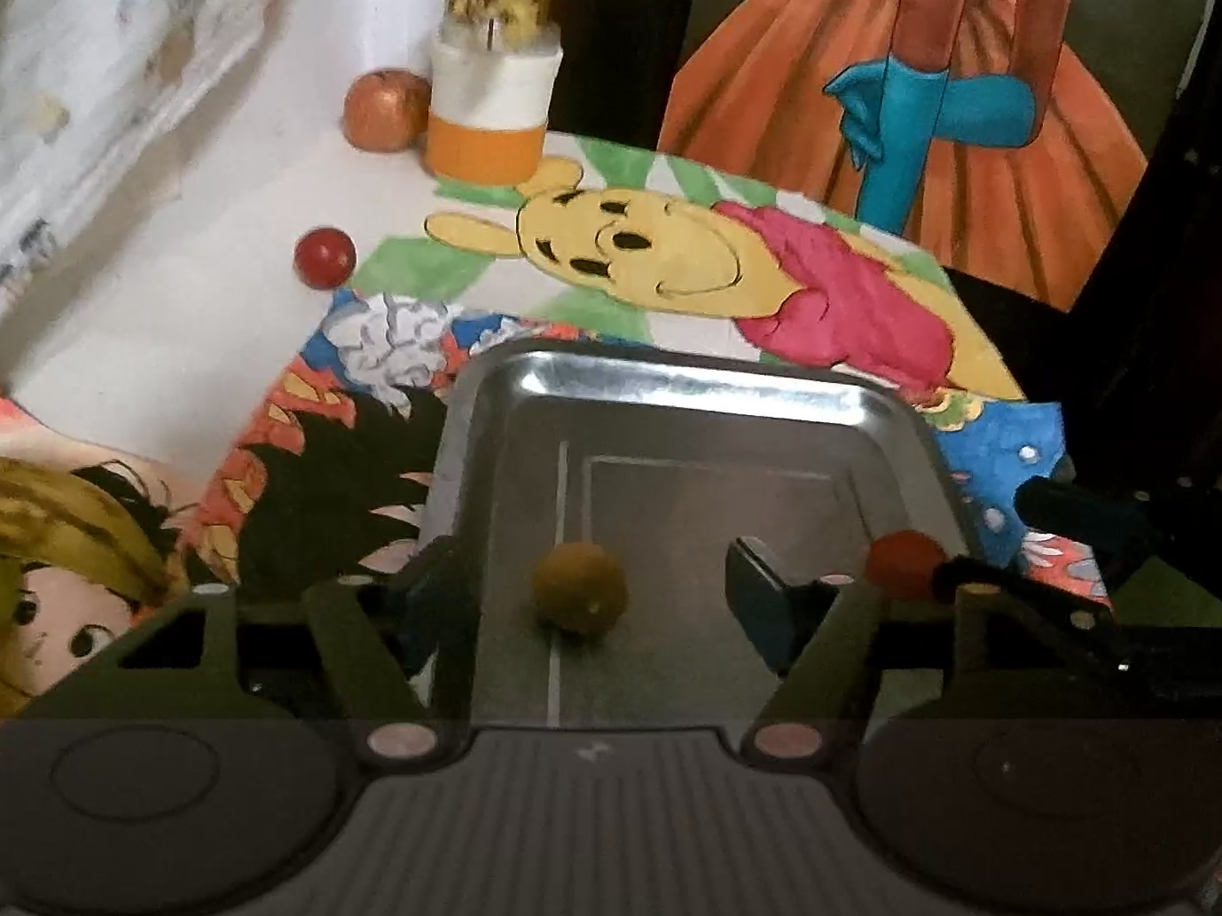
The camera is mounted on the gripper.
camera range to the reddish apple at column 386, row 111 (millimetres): 414
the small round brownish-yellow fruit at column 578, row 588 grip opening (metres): 0.028
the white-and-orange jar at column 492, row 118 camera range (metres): 0.383
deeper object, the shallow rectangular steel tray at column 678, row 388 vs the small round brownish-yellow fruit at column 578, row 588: shallow rectangular steel tray
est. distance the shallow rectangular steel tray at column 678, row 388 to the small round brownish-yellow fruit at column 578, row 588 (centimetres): 12.1
